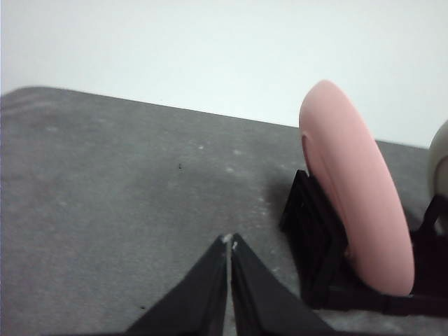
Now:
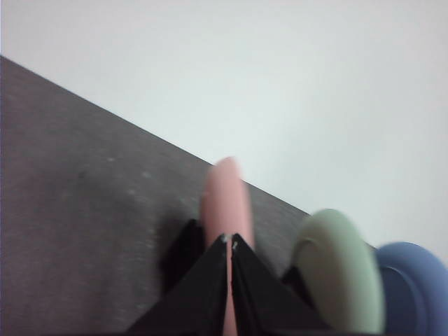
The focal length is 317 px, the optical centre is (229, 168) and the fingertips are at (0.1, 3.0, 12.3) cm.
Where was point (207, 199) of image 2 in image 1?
[310, 140]
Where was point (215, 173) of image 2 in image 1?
[310, 101]
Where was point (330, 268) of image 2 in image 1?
out of view
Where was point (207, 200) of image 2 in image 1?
[310, 141]
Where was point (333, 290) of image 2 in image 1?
out of view
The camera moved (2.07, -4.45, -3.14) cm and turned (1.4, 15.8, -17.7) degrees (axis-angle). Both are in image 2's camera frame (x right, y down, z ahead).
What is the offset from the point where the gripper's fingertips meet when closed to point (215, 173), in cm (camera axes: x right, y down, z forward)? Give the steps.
Same point in image 1: (310, 101)
Lens distortion: small
Corrected for the turn = (310, 101) rotated by (-1.4, -15.8, 17.7) degrees = (237, 125)
Disparity in y = 125 - 173 = -48 px
Pixels from centre = 125 - 168 = -43 px
Depth = (focal length * move down - pixels from centre * move ahead) / disparity = (317 * (-4.45) - (-43) * (-3.14)) / (-48) = (-1410.65 - 135.02) / (-48) = -1545.67 / (-48) = 32.2 cm
Right of the camera = (x - centre x) * depth / focal length = (215 - 229) * 32.2 / 317 = -1.4 cm
Down from the camera = (y - centre y) * depth / focal length = (173 - 168) * 32.2 / 317 = 0.5 cm
Offset = (right, down, depth) - fingertips = (-1.4, 0.5, 32.2) - (0.1, 3.0, 12.3) = (-1.5, -2.5, 19.9) cm
Would the fingertips close on that exact spot? no
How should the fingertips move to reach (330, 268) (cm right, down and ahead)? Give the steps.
Same point in image 1: out of view, so can't triangulate
Depth ~ 35.2 cm
Right of the camera = (x - centre x) * depth / focal length = (330 - 229) * 35.2 / 317 = 11.2 cm
Down from the camera = (y - centre y) * depth / focal length = (268 - 168) * 35.2 / 317 = 11.1 cm
Offset = (right, down, depth) - fingertips = (11.2, 11.1, 35.2) - (0.1, 3.0, 12.3) = (11.1, 8.1, 22.9) cm
Would the fingertips close on that exact spot? no
